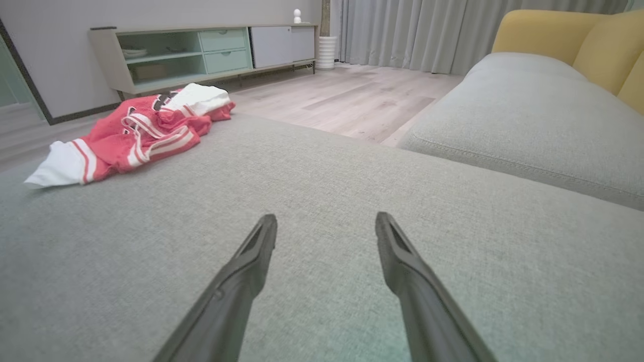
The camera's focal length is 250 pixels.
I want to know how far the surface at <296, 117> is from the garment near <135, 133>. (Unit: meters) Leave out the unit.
1.37
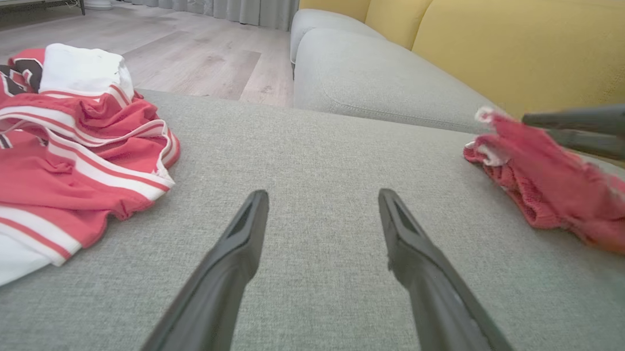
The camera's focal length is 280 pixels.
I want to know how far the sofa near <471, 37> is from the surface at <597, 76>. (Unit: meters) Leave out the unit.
0.56
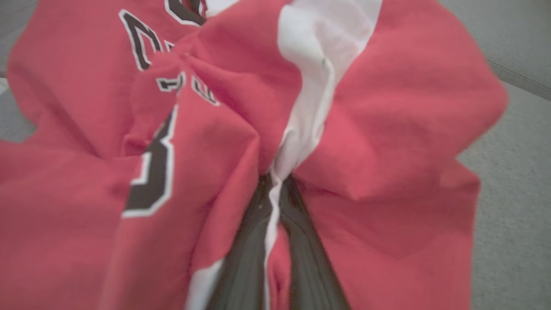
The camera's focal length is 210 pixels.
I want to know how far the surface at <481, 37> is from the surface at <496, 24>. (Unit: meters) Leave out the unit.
0.09
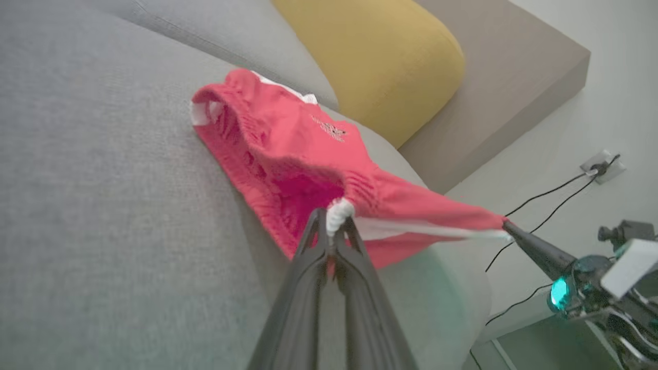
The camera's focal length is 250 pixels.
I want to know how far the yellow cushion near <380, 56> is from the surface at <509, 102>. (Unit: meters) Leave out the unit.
0.44
